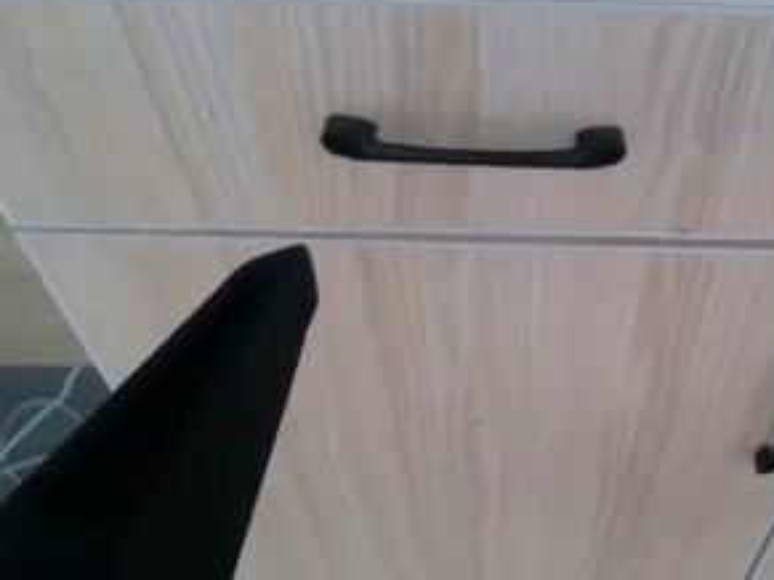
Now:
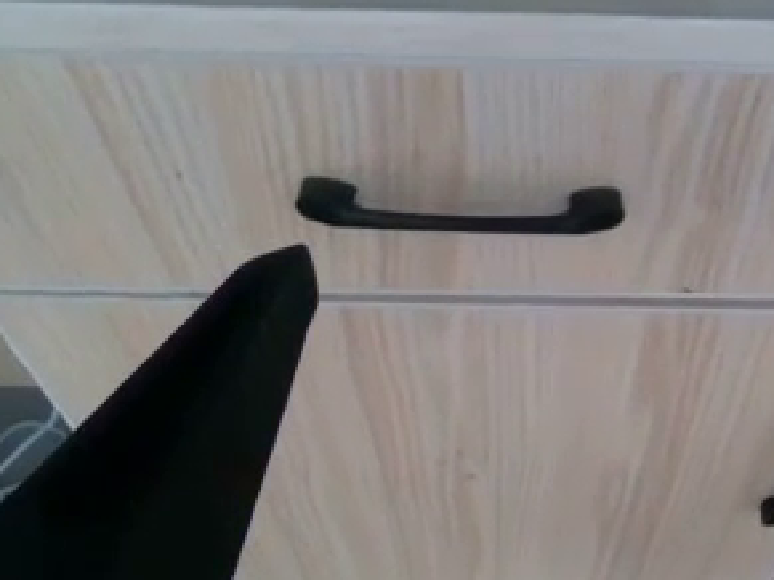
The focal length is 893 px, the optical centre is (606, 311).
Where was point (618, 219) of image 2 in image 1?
[620, 156]
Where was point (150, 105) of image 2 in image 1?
[188, 42]
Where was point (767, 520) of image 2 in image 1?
[761, 469]
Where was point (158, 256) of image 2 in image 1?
[189, 193]
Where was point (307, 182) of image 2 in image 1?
[331, 119]
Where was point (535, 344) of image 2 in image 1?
[541, 285]
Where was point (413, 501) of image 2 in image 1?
[422, 448]
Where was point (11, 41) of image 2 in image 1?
out of view
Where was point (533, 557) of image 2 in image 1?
[536, 508]
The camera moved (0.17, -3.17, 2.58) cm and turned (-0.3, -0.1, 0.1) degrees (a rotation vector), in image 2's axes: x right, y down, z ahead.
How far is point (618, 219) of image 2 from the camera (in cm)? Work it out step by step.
Match in image 1: (620, 156)
Lens distortion: small
Without the rotation = (620, 156) rotated by (0.3, 0.1, -0.1) degrees = (621, 151)
Shift in y = 151 − 219 = -68 px
Pixels from centre = 151 − 311 = -160 px
Depth = (focal length × move down − pixels from centre × move ahead) ÷ shift = (893 × (-3.17) − (-160) × 2.58) ÷ (-68) = (-2830.81 − (-412.8)) ÷ (-68) = -2418.01 ÷ (-68) = 35.6 cm
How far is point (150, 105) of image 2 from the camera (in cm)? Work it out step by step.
Match in image 1: (188, 42)
Lens distortion: small
Without the rotation = (188, 42) rotated by (0.3, 0.1, -0.1) degrees = (189, 38)
Shift in y = 38 − 105 = -67 px
Pixels from centre = 38 − 311 = -273 px
Depth = (focal length × move down − pixels from centre × move ahead) ÷ shift = (893 × (-3.17) − (-273) × 2.58) ÷ (-67) = (-2830.81 − (-704.34)) ÷ (-67) = -2126.47 ÷ (-67) = 31.7 cm
